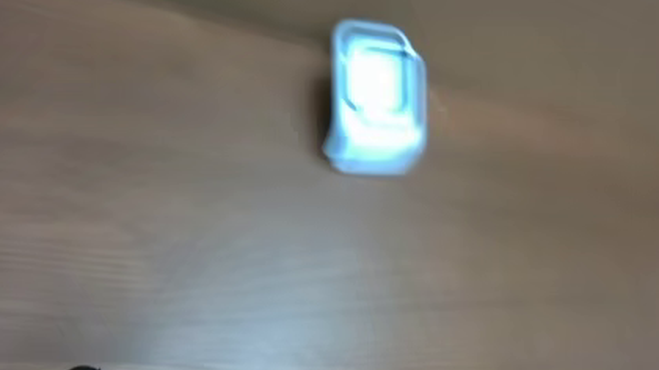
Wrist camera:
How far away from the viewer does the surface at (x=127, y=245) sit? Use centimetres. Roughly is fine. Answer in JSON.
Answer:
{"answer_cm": 46}
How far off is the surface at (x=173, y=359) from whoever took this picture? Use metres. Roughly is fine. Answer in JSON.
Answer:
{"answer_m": 0.43}
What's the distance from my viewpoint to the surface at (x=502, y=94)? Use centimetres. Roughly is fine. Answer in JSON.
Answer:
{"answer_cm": 69}
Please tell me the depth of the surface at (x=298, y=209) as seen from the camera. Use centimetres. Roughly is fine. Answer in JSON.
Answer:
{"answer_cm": 53}
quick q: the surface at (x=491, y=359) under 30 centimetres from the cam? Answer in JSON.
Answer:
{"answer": false}
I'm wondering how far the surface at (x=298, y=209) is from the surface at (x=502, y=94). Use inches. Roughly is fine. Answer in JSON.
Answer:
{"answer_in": 14}
